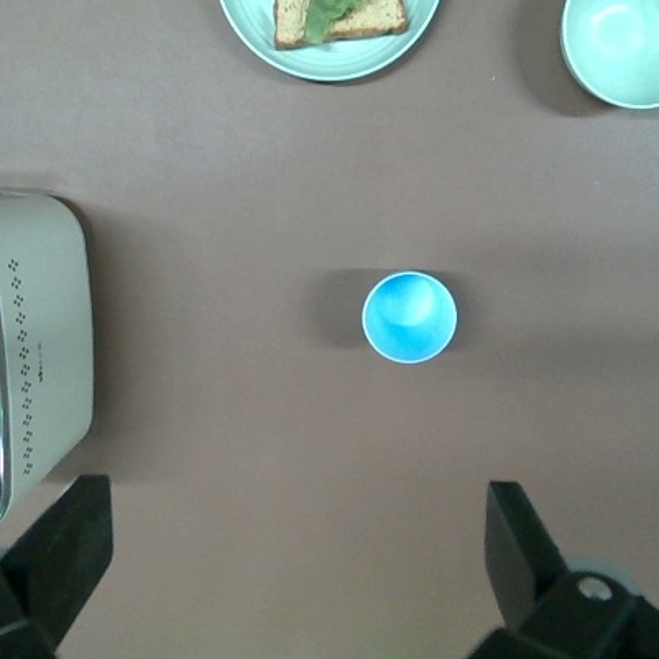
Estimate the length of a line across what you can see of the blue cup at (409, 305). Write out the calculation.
Physical size ≈ 8.5 cm
Edge pixels: (409, 271), (409, 362)
Apparent size = 362 − 271 = 91 px
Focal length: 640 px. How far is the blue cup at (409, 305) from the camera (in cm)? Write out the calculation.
Distance = focal length × physical size ÷ apparent size = 640 × 8.5 ÷ 91 = 59.8 cm
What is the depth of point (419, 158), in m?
0.586
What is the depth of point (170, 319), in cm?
61.6
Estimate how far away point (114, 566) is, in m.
0.661
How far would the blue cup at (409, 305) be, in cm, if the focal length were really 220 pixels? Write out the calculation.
Distance = focal length × physical size ÷ apparent size = 220 × 8.5 ÷ 91 = 20.5 cm
